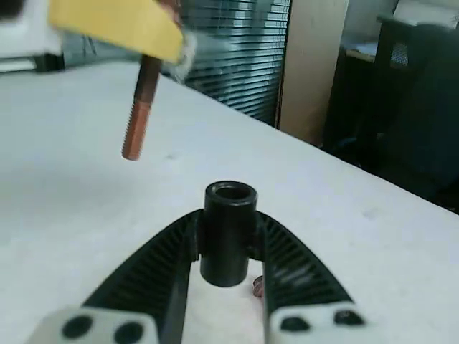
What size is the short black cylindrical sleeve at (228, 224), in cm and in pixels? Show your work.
Physical size ≈ 4.2 cm
Edge pixels: (223, 287), (233, 181)
Apparent size = √((233 − 223)² + (287 − 181)²) = 106 px
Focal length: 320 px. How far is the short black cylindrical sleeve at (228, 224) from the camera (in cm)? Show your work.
Depth = focal length × physical size ÷ apparent size = 320 × 4.2 ÷ 106 = 12.7 cm
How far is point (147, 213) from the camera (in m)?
0.317
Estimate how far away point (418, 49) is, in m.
0.418
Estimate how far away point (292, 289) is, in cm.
8.9
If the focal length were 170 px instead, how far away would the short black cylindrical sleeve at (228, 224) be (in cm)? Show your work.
Depth = focal length × physical size ÷ apparent size = 170 × 4.2 ÷ 106 = 6.7 cm
